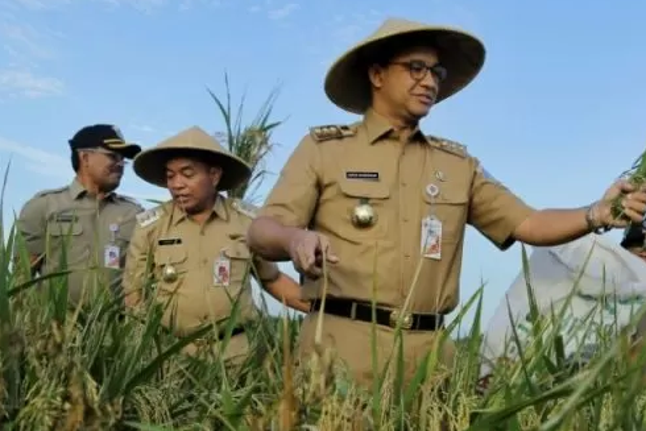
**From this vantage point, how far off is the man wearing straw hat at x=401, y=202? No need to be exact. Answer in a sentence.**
Its depth is about 3.8 meters.

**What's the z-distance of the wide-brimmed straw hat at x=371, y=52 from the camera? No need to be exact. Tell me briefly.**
Roughly 3.8 meters from the viewpoint.

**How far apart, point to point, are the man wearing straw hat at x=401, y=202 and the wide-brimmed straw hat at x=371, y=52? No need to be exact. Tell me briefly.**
~0.4 meters

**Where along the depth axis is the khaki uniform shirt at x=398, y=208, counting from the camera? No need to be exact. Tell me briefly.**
Around 3.8 meters.

